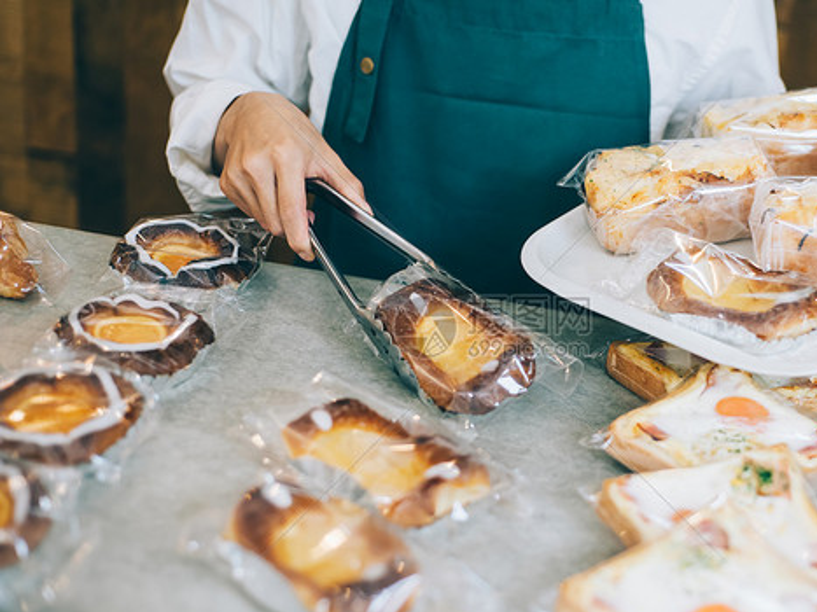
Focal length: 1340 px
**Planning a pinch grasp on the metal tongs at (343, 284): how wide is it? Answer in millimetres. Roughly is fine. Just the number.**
61

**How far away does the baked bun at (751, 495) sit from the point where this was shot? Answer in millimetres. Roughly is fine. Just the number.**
738

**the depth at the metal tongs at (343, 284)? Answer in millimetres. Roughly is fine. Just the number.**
861

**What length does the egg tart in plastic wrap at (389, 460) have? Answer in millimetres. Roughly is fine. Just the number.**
114

